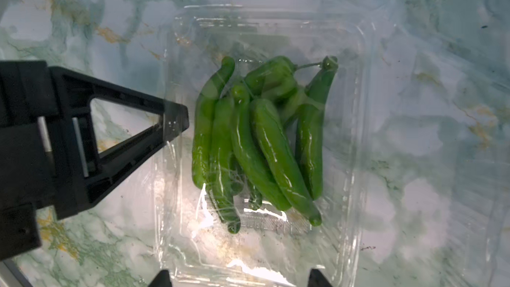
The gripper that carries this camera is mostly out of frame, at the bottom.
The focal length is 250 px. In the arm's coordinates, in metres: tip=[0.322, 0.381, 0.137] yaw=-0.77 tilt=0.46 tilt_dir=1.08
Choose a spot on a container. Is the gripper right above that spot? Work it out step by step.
Container: at (259, 262)
Spot straight below the gripper: (248, 209)
Gap right in the picture ≈ 0.009 m
Gap up in the picture ≈ -0.050 m
Picture right, in the arm's axes = (cos(yaw), sin(yaw)) = (cos(-0.77), sin(-0.77)) = (0.718, -0.696)
Picture up, in the arm's axes = (-sin(yaw), cos(yaw)) = (0.696, 0.718)
Move = gap right * picture right + gap up * picture up = 0.009 * (0.718, -0.696) + (-0.050) * (0.696, 0.718) = (-0.028, -0.042) m
New position = tip + move = (0.322, 0.381) + (-0.028, -0.042) = (0.294, 0.339) m
Length of the move = sqrt((-0.028)^2 + (-0.042)^2) = 0.050 m
Lined up (within 0.02 m)? 0.050 >= 0.02, so no
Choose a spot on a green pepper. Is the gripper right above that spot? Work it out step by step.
Green pepper: at (212, 89)
Spot straight below the gripper: (248, 209)
Gap right in the picture ≈ -0.028 m
Gap up in the picture ≈ 0.087 m
Picture right, in the arm's axes = (cos(yaw), sin(yaw)) = (cos(-0.77), sin(-0.77)) = (0.718, -0.696)
Picture up, in the arm's axes = (-sin(yaw), cos(yaw)) = (0.696, 0.718)
Move = gap right * picture right + gap up * picture up = -0.028 * (0.718, -0.696) + 0.087 * (0.696, 0.718) = (0.040, 0.082) m
New position = tip + move = (0.322, 0.381) + (0.040, 0.082) = (0.362, 0.463) m
Length of the move = sqrt(0.040^2 + 0.082^2) = 0.091 m
Lined up (within 0.02 m)? 0.091 >= 0.02, so no
